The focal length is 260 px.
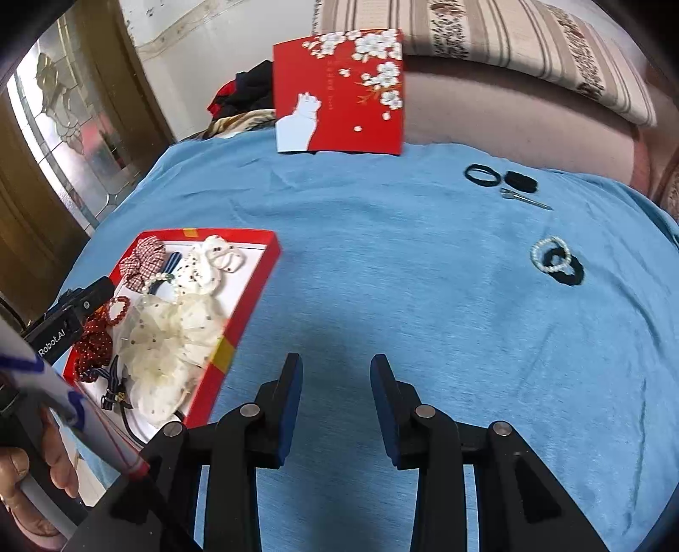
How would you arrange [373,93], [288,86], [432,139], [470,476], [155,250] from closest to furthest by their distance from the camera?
[470,476]
[155,250]
[373,93]
[288,86]
[432,139]

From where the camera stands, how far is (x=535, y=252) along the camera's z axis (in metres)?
0.222

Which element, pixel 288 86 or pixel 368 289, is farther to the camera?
pixel 288 86

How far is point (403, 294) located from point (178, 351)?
0.204 meters

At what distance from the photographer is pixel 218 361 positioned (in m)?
0.194

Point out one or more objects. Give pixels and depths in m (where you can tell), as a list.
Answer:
- red-rimmed tray (255, 297): 0.243 m
- white cat (297, 127): 0.401 m
- small pearl bracelet (548, 255)
- black hair tie (482, 174)
- metal hairpin (526, 200): 0.267 m

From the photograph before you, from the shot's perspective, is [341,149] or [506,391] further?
[341,149]

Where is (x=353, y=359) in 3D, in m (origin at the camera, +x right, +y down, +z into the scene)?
(0.014, 0.052, 0.200)

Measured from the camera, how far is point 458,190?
297mm

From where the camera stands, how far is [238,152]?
18.80 inches

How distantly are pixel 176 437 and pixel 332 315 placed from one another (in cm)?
17.4

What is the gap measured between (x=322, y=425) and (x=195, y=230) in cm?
27.4

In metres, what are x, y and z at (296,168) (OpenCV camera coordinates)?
(-0.064, -0.207, 0.393)

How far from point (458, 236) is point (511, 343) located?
0.410ft

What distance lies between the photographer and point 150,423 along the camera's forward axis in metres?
0.161

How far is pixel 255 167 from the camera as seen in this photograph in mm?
425

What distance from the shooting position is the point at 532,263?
21.5 centimetres

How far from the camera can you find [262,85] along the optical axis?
525mm
